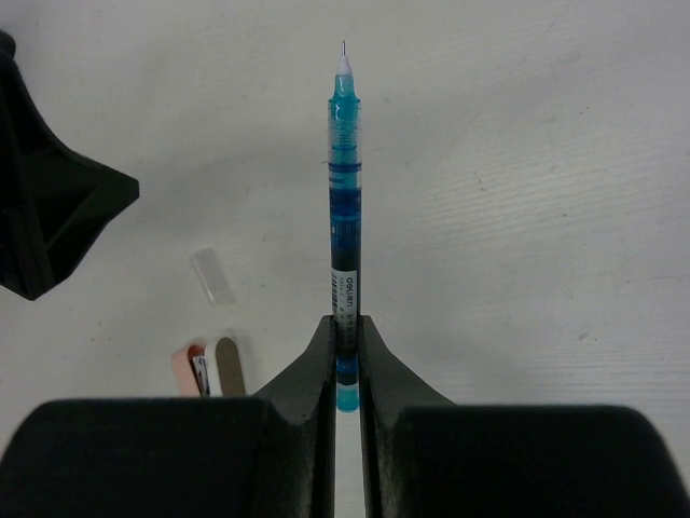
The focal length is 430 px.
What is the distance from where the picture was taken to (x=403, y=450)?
41 millimetres

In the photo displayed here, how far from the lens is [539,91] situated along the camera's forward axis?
232 millimetres

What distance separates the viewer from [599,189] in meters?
0.221

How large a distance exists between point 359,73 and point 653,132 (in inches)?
6.61

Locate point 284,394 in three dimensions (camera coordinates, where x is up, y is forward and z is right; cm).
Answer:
(-2.5, 8.4, -1.4)

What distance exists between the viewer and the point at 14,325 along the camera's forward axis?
1.234 feet

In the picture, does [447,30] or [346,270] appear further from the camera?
[447,30]

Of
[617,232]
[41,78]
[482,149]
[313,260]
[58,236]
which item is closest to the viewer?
[58,236]

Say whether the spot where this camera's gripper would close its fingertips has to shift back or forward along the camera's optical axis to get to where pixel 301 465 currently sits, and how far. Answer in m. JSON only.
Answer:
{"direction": "back", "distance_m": 0.099}

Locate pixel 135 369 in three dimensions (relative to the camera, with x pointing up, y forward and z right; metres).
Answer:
(-0.081, 0.327, -0.170)

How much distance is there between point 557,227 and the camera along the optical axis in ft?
0.748

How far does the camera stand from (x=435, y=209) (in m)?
0.251

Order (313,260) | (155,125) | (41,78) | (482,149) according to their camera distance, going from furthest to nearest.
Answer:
(41,78) → (155,125) → (313,260) → (482,149)

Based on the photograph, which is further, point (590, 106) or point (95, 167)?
point (590, 106)

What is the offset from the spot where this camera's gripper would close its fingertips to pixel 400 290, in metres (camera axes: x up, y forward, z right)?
(0.003, 0.108, 0.030)

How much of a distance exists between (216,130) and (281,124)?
2.12 inches

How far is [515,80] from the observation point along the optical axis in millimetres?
237

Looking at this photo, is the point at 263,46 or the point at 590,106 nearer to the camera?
the point at 590,106

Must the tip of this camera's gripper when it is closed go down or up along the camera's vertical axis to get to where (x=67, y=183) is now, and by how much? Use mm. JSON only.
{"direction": "up", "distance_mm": 52}

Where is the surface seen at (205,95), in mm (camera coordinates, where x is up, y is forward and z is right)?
(125, 309, -109)

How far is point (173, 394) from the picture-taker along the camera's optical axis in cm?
31.4

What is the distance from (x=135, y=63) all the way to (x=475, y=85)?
266mm

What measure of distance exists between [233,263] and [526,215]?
0.633 feet

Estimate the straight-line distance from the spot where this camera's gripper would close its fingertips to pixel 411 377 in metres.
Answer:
0.057

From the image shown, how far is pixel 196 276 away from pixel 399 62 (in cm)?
20.1

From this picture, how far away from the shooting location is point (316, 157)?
0.278 meters

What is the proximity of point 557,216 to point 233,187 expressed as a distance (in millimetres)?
210
